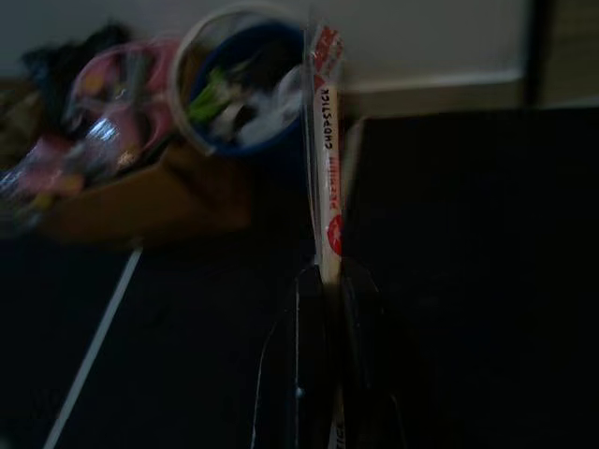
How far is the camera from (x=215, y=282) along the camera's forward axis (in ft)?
3.132

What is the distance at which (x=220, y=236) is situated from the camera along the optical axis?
100.5 cm

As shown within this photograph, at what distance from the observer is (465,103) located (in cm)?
81.5

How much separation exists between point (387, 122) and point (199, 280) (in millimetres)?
612

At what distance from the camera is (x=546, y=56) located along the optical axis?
0.687 meters

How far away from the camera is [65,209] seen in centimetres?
83.7

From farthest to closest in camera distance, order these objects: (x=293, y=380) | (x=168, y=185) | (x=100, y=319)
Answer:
(x=100, y=319) → (x=168, y=185) → (x=293, y=380)

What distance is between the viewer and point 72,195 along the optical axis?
2.645ft

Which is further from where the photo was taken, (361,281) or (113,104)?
(113,104)

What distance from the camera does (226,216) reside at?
911 millimetres

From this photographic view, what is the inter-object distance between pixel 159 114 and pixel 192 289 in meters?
0.444

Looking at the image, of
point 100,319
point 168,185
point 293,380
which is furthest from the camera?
point 100,319

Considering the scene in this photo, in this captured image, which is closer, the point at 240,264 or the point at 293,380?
the point at 293,380

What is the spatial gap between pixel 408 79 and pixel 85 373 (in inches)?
44.07

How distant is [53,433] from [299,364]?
4.175ft

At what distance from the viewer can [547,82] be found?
2.543ft

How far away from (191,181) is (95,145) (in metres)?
0.223

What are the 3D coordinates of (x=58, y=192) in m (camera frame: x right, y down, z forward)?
(-0.509, -0.054, 0.804)

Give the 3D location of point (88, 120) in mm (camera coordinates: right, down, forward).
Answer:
(-469, -217, 845)

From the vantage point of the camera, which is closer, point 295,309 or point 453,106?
point 295,309

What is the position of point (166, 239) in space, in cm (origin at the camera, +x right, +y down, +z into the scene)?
(-36.7, 6.1, 105.0)

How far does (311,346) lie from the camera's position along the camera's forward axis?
70 mm

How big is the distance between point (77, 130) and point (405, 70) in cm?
74.8
